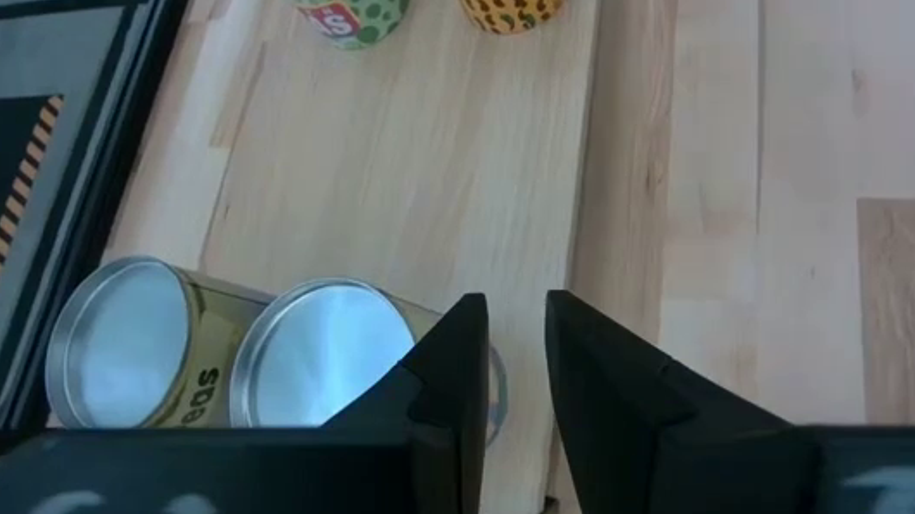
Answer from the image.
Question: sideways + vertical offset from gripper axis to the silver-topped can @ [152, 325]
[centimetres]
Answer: Shift 12.5 centimetres left and 5.2 centimetres down.

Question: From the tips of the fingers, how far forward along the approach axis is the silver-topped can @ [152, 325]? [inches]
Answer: About 3.3 inches.

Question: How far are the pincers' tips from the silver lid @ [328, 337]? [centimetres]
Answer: Around 9.1 centimetres, I'd say.

